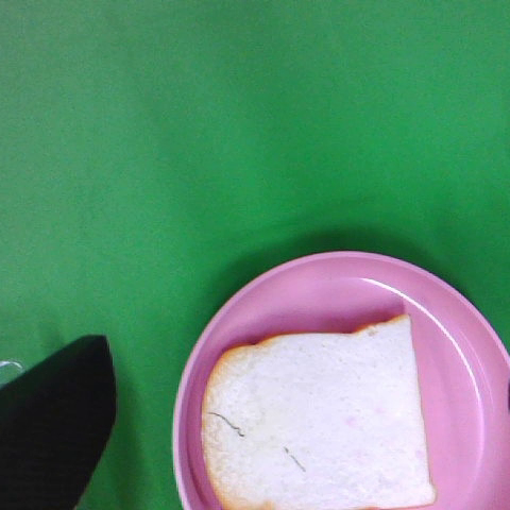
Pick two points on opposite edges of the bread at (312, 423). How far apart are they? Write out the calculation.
Physical size ≈ 12.9 cm
Edges: (202, 440), (420, 408)
Size in pixels = √((420 − 202)² + (440 − 408)²) = 220 px
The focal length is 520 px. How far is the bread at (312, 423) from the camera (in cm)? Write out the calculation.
Distance from the camera = focal length × physical size ÷ size in pixels = 520 × 12.9 ÷ 220 = 30.5 cm
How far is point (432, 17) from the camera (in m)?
0.387
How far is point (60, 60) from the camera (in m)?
0.353
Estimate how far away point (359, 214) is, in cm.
35.9
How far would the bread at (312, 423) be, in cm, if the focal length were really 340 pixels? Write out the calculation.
Distance from the camera = focal length × physical size ÷ size in pixels = 340 × 12.9 ÷ 220 = 19.9 cm
